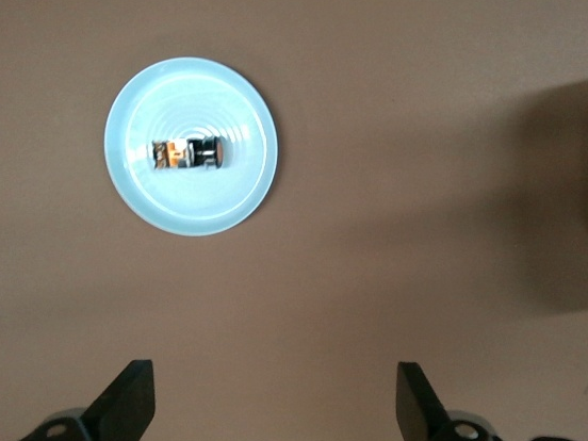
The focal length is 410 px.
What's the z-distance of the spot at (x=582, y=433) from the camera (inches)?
19.8 inches, roughly.
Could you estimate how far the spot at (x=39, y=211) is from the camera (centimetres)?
About 47.8 centimetres.
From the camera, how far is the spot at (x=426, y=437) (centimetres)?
11.3 centimetres, roughly.
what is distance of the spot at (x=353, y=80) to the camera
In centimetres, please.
The spot at (x=353, y=80) sits about 43.6 centimetres away.
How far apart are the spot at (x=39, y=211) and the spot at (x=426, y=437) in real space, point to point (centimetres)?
Roughly 49.8 centimetres.
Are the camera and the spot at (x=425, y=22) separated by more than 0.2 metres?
Yes.
